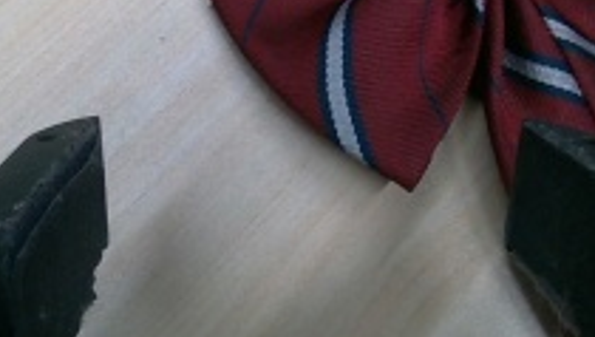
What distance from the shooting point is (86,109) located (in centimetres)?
12.7

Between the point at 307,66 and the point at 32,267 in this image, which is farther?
the point at 307,66

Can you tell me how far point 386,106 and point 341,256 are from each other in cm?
3.1

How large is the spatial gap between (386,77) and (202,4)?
45mm

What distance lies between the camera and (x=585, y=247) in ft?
0.273

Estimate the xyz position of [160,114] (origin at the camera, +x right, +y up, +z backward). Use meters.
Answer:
(-0.029, 0.011, -0.127)

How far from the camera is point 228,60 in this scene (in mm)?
131

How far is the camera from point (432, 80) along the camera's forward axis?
0.121 metres

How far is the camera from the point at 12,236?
0.065 m

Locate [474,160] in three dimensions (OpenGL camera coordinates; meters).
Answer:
(0.036, 0.002, -0.129)

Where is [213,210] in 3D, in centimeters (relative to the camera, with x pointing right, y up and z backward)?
(-1.7, -0.8, -12.4)

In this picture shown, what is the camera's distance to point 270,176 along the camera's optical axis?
4.95 inches

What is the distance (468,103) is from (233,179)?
0.170 ft

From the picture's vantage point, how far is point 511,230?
3.98 inches

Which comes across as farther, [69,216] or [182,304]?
[182,304]

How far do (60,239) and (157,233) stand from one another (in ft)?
0.148

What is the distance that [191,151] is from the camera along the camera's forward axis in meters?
0.126

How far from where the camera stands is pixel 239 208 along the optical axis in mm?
124

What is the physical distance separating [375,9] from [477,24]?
0.021 meters

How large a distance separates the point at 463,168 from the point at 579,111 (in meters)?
0.026

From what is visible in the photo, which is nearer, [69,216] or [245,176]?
[69,216]
